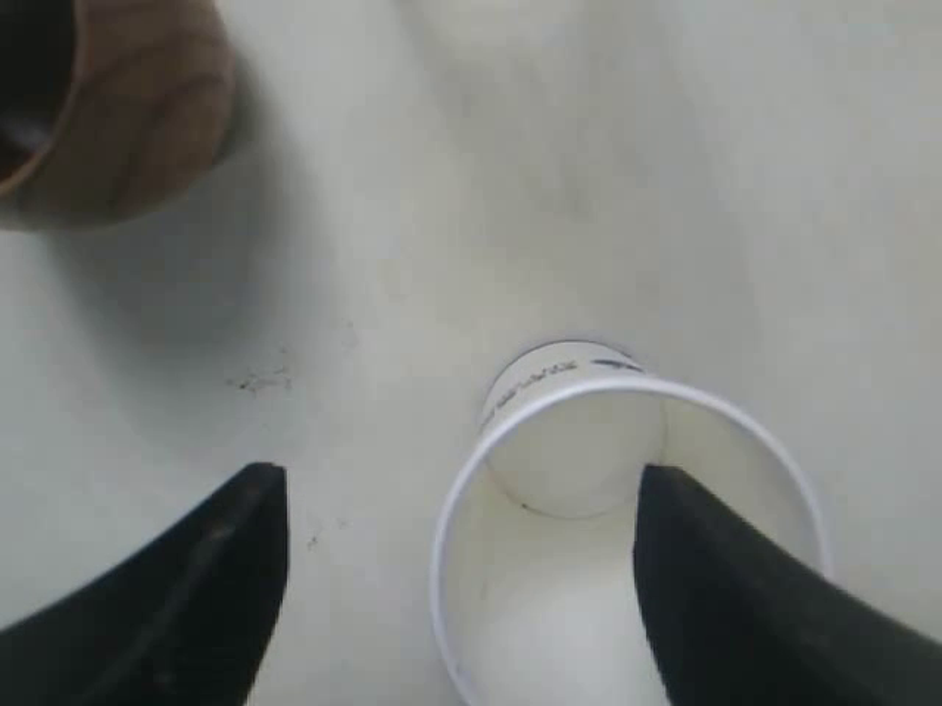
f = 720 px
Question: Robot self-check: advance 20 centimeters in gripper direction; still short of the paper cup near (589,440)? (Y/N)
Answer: N

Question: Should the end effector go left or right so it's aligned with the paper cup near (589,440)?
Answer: right

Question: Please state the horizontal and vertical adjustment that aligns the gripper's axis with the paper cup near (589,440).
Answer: right: 3.6 centimeters, down: 3.3 centimeters

